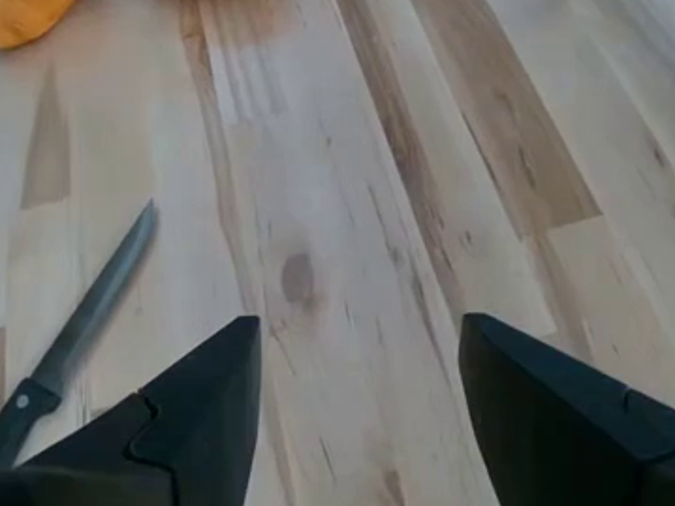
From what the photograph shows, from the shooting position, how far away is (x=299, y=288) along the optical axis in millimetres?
305

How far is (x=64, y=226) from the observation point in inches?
13.22

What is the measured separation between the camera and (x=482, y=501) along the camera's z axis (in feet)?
0.84

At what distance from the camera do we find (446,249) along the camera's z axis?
0.30 meters

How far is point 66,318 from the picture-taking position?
0.31m

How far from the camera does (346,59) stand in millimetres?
367

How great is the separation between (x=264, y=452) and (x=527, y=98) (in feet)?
0.76

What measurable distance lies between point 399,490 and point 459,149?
17.5 centimetres

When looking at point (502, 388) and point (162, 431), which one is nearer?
point (162, 431)

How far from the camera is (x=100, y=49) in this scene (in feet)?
1.30

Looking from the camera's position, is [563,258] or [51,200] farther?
[51,200]

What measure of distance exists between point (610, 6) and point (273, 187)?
0.23 m

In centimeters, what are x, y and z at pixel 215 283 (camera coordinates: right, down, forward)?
(-6.3, 1.5, 31.1)

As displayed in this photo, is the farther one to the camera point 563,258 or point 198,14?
point 198,14

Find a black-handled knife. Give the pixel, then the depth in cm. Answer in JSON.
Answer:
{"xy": [66, 345], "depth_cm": 29.8}

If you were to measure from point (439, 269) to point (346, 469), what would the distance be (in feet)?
0.34

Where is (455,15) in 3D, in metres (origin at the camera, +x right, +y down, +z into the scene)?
(0.073, -0.146, 0.372)

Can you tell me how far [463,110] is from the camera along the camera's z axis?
0.34 meters
